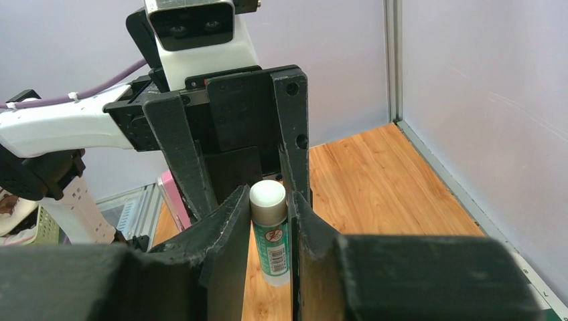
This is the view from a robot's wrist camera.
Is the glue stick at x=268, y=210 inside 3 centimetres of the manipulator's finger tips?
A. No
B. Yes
B.

